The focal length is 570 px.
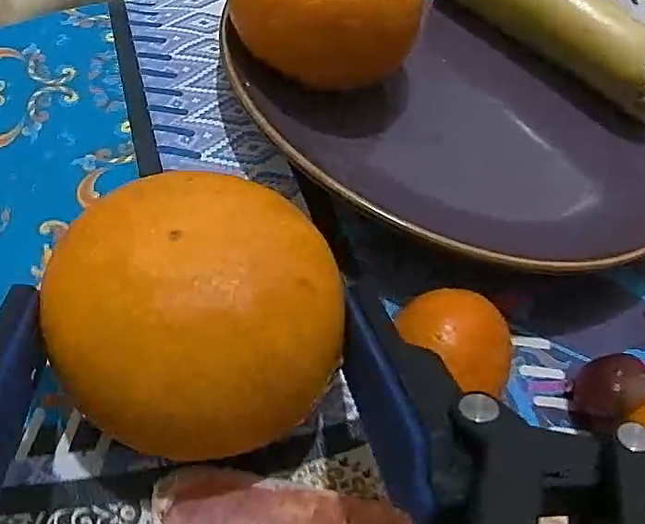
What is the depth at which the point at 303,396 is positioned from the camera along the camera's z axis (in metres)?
0.106

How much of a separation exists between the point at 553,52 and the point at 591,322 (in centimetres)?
11.1

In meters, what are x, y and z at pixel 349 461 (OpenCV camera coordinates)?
(0.008, 0.049, 0.133)

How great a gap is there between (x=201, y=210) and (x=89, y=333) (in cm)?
3.1

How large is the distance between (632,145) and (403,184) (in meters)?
0.105

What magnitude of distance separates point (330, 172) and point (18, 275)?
0.301ft

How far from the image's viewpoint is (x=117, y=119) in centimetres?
17.9

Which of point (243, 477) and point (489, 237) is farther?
point (489, 237)

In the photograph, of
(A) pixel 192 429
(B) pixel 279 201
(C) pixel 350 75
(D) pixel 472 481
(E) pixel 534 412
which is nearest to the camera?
(D) pixel 472 481

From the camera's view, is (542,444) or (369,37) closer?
(542,444)

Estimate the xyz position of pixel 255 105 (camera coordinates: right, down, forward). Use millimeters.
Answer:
(-19, -46, 161)

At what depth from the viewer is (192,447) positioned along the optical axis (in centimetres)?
10.0

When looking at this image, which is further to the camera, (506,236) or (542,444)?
(506,236)

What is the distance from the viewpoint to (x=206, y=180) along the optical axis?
0.370 feet

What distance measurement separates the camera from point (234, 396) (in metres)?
0.096

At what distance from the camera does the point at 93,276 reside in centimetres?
9.5

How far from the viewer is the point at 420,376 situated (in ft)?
0.309

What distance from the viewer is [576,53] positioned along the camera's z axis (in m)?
0.200

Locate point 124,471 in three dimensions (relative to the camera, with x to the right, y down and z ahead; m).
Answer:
(-0.043, 0.051, 0.122)

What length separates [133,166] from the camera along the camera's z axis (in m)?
0.170

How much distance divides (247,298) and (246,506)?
4.8cm

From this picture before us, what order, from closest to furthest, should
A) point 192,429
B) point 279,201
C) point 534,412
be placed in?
point 192,429
point 279,201
point 534,412

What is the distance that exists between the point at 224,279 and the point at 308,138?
0.083 meters
